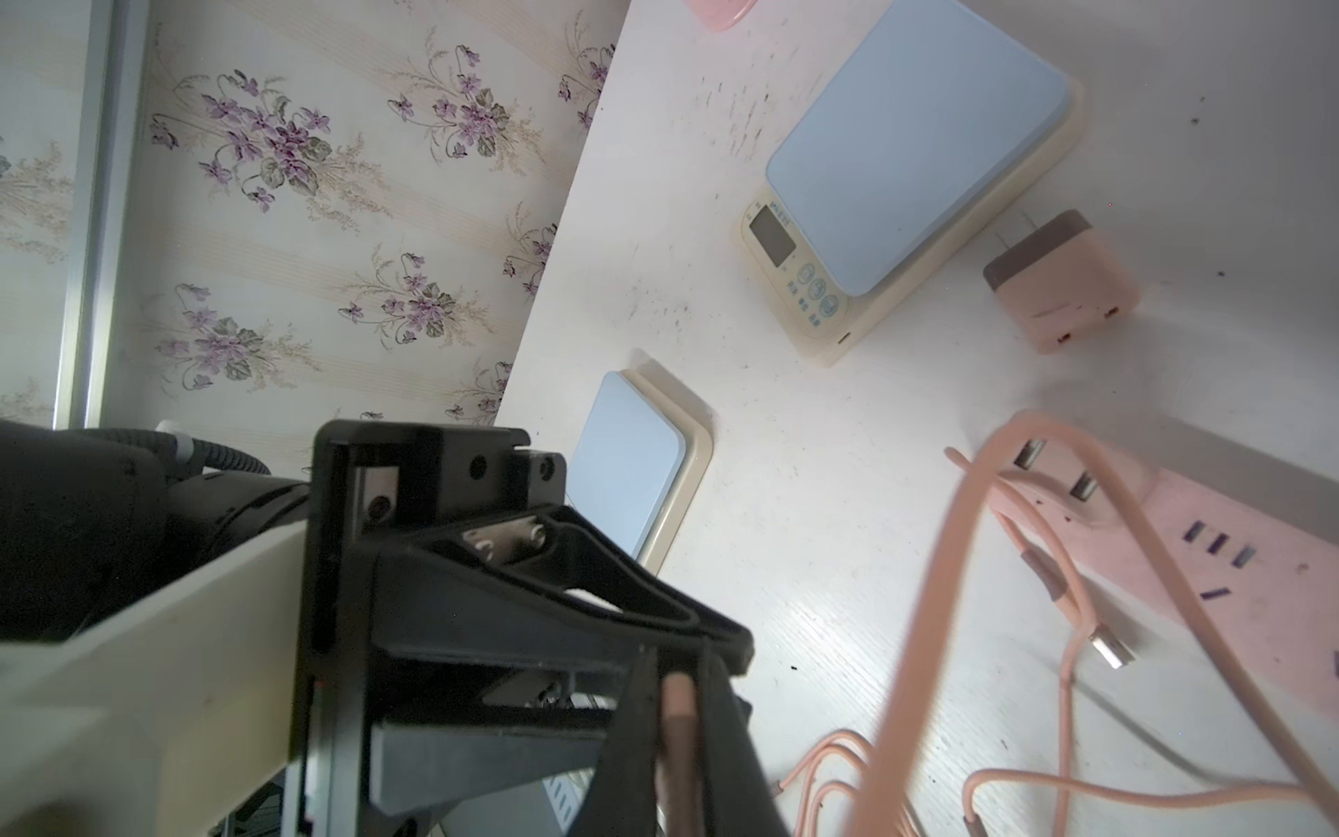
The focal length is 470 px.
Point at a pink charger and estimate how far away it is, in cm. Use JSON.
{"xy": [1058, 284], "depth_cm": 20.6}
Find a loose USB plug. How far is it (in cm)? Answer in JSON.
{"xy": [1110, 650], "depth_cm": 19.7}
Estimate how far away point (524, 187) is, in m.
0.635
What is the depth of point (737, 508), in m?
0.345
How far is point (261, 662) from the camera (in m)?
0.101
